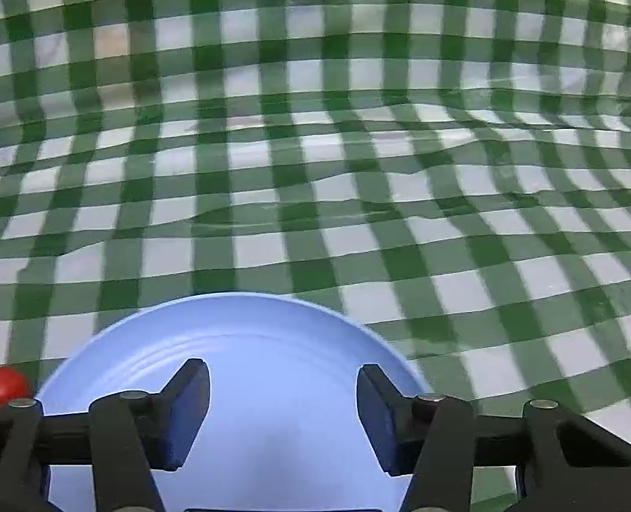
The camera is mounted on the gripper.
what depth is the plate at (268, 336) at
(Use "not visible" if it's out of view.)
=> 26.4 centimeters
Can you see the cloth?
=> yep
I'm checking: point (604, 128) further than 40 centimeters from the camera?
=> yep
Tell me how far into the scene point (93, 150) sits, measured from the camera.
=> 41.6 centimeters
